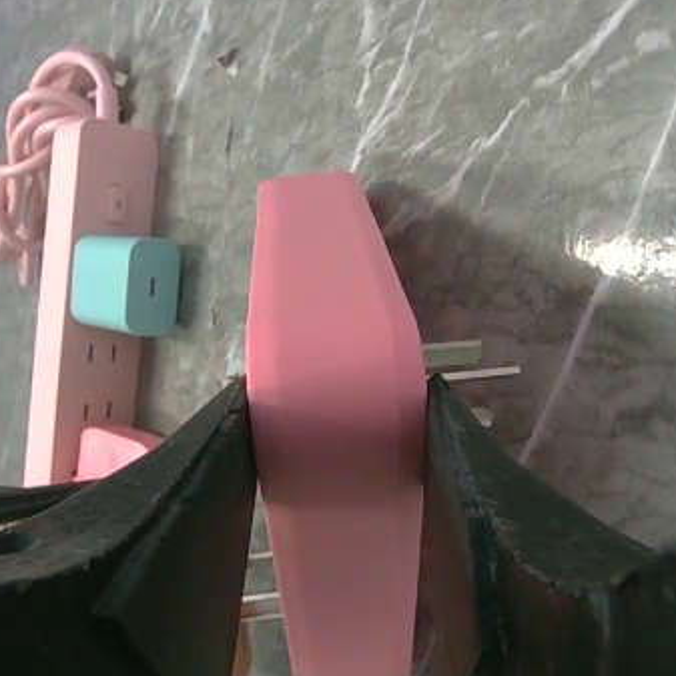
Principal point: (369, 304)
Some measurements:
Q1. Find the pink power strip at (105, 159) in the camera frame (x right, y down, z forward) and report its coordinates in mm.
A1. [-123, -68, 368]

Q2. Give the 3D coordinates of the teal block-shaped plug relative to the camera origin, in mm, with the axis convention x right, y down, z forward.
A2. [-104, -13, 334]

